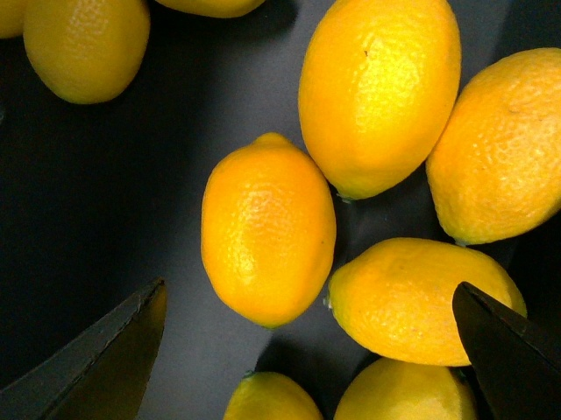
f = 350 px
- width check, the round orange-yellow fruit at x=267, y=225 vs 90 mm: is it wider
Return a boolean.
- false
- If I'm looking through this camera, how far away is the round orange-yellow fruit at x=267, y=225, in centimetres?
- 13.3 cm
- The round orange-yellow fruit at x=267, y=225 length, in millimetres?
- 85 mm
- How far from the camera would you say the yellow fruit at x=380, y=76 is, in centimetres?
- 11.7 cm
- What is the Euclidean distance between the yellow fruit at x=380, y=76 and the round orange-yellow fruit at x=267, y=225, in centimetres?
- 6.6 cm
